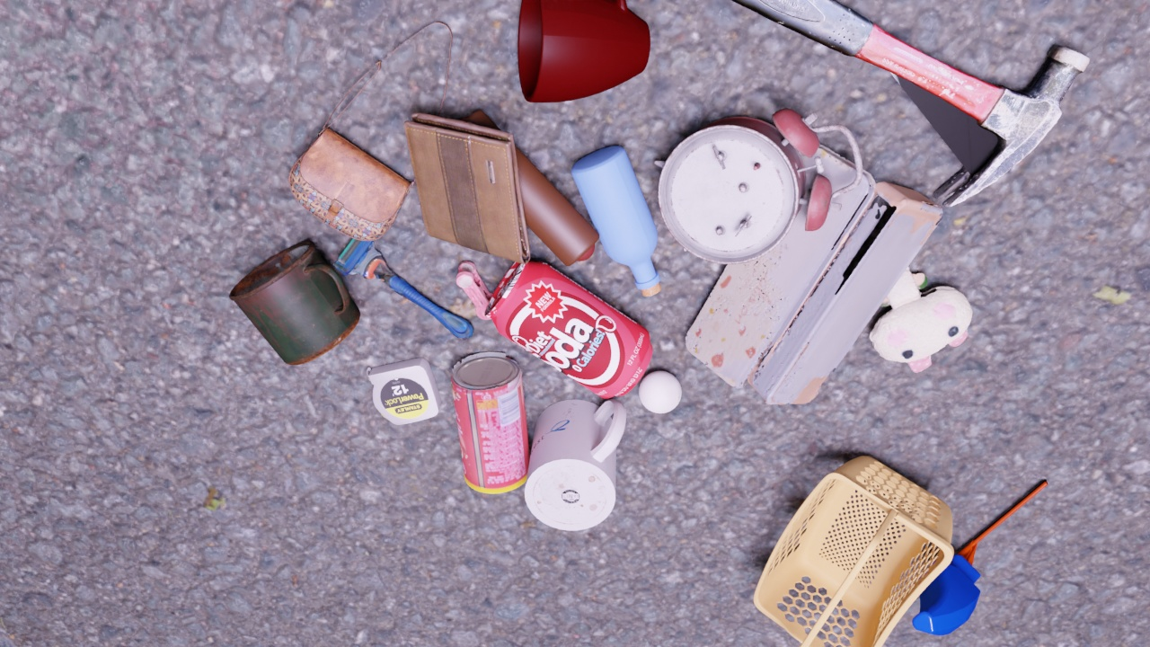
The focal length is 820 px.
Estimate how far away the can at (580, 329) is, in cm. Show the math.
Edges: (498, 283), (643, 376)
Actual size ≈ 15.3 cm
Size in pixels = √((643 − 498)² + (376 − 283)²) = 172 px
Distance from the camera = focal length × actual size / size in pixels = 820 × 15.3 / 172 = 72.9 cm
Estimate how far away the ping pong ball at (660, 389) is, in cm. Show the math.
Edges: (638, 391), (682, 391)
Actual size ≈ 4.2 cm
Size in pixels = 682 − 638 = 44 px
Distance from the camera = focal length × actual size / size in pixels = 820 × 4.2 / 44 = 78.3 cm
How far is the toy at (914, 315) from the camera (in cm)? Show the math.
Edges: (954, 287), (914, 372)
Actual size ≈ 8.3 cm
Size in pixels = √((954 − 914)² + (372 − 287)²) = 94 px
Distance from the camera = focal length × actual size / size in pixels = 820 × 8.3 / 94 = 72.4 cm
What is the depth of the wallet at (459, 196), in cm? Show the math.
Edges: (414, 114), (528, 259)
Actual size ≈ 15.1 cm
Size in pixels = √((528 − 414)² + (259 − 114)²) = 184 px
Distance from the camera = focal length × actual size / size in pixels = 820 × 15.1 / 184 = 67.3 cm
